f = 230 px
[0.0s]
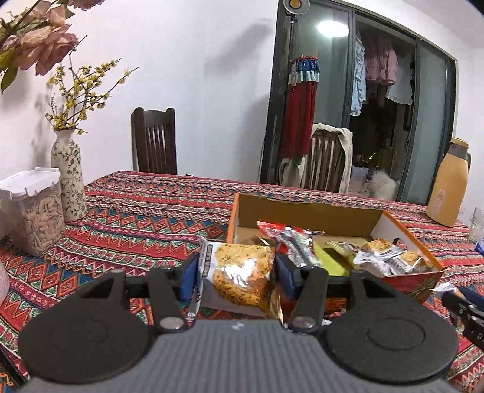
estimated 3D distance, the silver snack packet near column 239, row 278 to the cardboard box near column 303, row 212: 334 mm.
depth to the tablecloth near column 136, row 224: 421 mm.
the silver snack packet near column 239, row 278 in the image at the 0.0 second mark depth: 128 mm.
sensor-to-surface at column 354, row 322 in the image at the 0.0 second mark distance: 54 mm.
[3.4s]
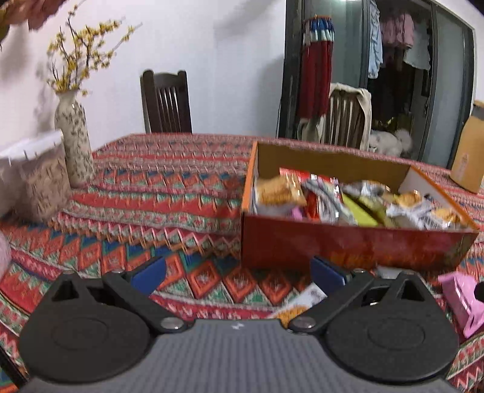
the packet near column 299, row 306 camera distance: 180 mm.
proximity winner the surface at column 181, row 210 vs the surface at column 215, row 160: The surface at column 181, row 210.
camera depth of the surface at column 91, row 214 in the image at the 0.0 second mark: 423 mm.
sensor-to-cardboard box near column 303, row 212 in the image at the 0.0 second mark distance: 437 mm.
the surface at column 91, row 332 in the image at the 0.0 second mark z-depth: 46 mm.
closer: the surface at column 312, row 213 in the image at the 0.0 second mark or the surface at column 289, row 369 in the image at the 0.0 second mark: The surface at column 289, row 369 in the image at the 0.0 second mark.
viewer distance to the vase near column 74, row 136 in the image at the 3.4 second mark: 331 mm.
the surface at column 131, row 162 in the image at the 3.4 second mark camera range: 474 mm.
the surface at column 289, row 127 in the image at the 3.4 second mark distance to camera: 1767 mm.
